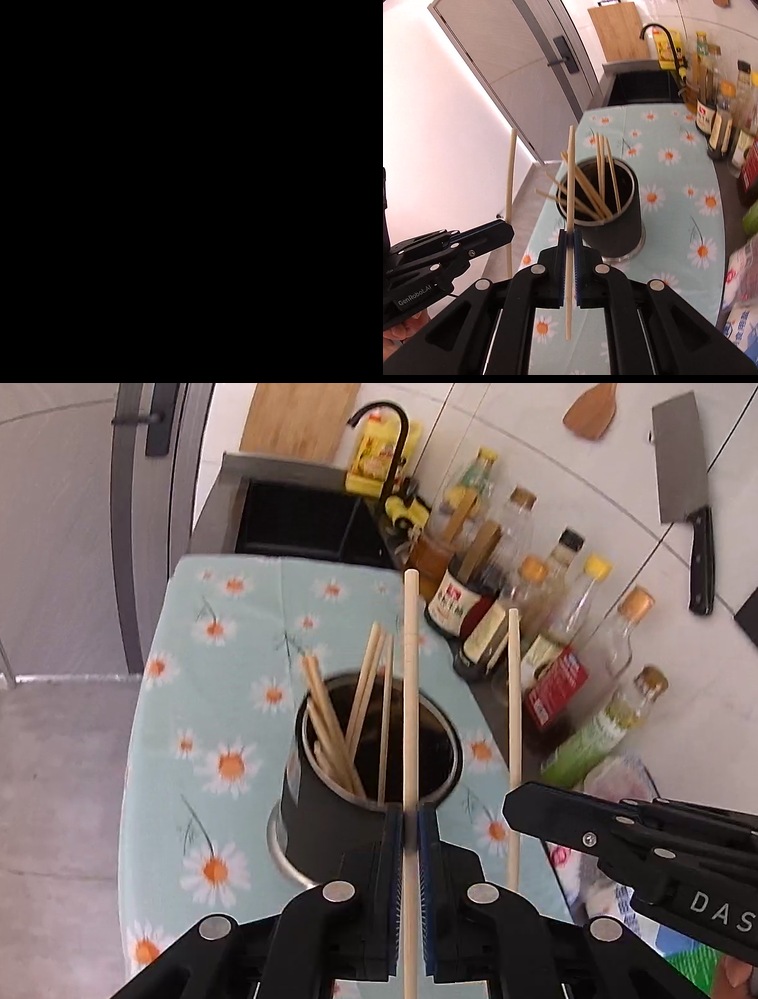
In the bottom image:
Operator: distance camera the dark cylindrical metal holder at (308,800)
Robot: 22.5 cm
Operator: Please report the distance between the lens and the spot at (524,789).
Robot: 14.6 cm
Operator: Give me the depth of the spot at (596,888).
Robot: 34.3 cm
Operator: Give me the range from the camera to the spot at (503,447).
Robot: 65.2 cm
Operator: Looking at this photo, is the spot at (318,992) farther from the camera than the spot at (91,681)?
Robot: no
